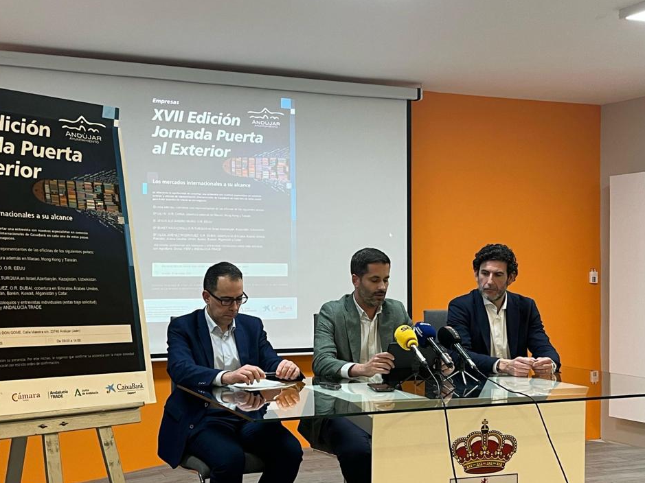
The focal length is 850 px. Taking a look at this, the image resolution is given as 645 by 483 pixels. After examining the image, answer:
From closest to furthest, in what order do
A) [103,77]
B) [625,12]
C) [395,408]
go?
1. [395,408]
2. [625,12]
3. [103,77]

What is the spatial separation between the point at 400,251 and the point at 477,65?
137cm

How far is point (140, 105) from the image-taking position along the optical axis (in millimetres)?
5222

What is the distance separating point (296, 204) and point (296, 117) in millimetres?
582

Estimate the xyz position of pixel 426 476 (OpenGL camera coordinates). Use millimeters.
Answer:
(368, -831, -3008)

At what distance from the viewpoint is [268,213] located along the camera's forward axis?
18.3ft

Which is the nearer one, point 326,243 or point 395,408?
point 395,408

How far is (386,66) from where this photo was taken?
549 cm

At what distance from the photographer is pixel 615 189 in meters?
6.45

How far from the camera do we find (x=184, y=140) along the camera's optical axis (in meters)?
5.34

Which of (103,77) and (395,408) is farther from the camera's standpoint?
(103,77)

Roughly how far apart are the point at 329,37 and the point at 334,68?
2.51ft

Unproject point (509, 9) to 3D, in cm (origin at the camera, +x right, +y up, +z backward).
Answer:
(94, 117, -428)

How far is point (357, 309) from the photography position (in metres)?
3.93

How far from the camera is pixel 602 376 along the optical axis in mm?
3562

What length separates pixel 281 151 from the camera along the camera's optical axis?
18.5ft

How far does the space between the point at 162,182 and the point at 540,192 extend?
300 cm

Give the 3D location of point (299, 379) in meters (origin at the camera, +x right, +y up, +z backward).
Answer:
(-0.09, -0.57, -3.53)

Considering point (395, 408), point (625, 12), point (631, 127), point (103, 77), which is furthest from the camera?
point (631, 127)

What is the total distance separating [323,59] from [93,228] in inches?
115

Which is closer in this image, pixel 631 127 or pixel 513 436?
pixel 513 436

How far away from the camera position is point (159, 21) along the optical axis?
4430mm

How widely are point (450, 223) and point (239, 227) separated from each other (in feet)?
5.53
